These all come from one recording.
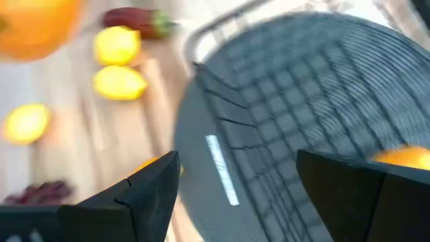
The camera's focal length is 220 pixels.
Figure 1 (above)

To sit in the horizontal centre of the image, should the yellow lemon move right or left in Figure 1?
Right
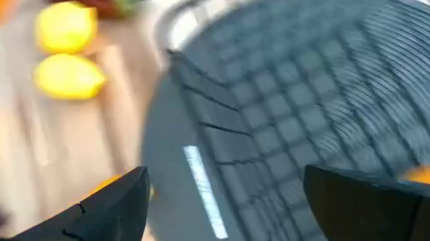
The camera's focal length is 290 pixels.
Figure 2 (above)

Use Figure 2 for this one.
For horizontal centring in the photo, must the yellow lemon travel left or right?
Right
